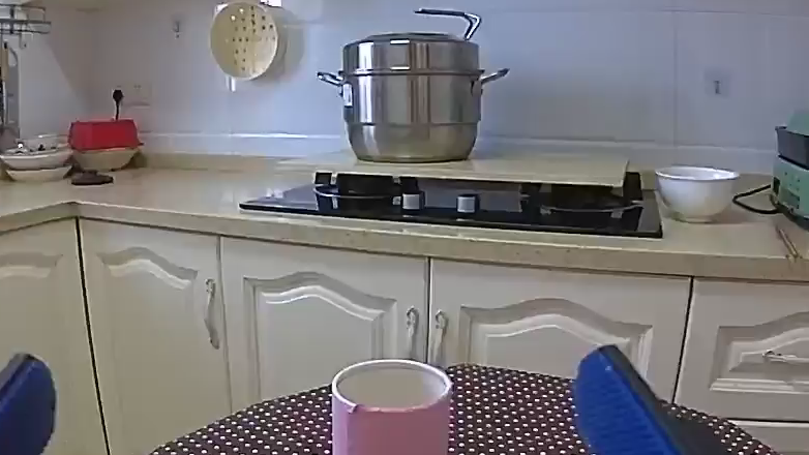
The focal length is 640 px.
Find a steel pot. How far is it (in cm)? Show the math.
Pixel: (412, 96)
Edges: (346, 130), (480, 66)
Apparent size = √((480 − 346)² + (130 − 66)²) = 148 px
Actual size ≈ 28.9 cm
Distance from the camera = focal length × actual size / apparent size = 640 × 28.9 / 148 = 125.0 cm
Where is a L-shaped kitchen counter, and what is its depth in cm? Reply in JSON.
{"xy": [143, 200], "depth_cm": 133.7}
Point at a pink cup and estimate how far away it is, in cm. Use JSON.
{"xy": [391, 448], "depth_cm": 37.3}
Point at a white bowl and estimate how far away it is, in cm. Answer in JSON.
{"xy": [696, 192], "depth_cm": 89.7}
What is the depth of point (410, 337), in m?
0.994
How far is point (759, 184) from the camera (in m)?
1.114
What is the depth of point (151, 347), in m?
1.293
